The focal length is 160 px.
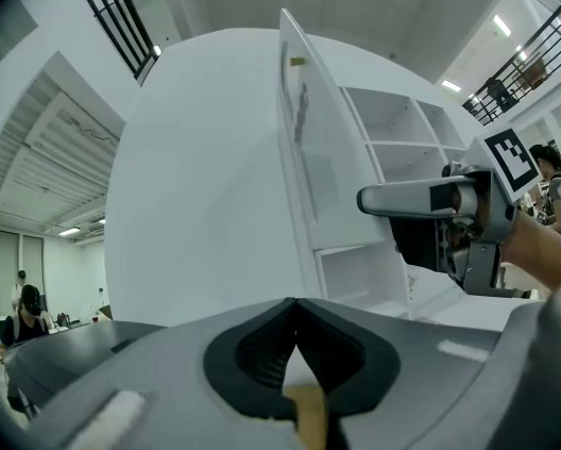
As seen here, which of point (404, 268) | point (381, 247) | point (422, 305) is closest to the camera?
point (404, 268)

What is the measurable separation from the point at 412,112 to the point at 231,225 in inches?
41.83

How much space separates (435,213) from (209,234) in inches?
29.07

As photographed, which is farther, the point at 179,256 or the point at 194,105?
the point at 194,105

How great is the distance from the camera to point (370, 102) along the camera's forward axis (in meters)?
0.601

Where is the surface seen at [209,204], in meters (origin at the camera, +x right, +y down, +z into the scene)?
(-0.326, -0.092, 0.709)

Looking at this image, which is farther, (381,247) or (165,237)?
(165,237)

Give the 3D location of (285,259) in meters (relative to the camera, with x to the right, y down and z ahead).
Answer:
(0.019, 0.144, 0.667)

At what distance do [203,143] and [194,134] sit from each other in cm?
9.6

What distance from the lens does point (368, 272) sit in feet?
2.070

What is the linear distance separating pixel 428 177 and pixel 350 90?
0.553m

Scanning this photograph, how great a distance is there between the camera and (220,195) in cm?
71.5

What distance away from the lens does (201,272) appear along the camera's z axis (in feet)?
2.176

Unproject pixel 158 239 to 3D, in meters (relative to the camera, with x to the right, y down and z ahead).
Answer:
(-0.596, 0.075, 0.690)

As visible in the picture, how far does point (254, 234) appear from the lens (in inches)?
26.97

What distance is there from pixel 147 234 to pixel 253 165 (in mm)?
643

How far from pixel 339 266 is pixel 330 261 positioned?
45 mm

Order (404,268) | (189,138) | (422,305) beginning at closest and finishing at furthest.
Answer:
(404,268), (422,305), (189,138)

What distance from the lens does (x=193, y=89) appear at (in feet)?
2.766

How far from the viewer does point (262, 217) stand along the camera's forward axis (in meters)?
0.696

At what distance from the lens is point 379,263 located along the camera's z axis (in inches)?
21.27

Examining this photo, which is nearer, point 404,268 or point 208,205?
point 404,268

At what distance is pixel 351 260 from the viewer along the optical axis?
0.649 meters
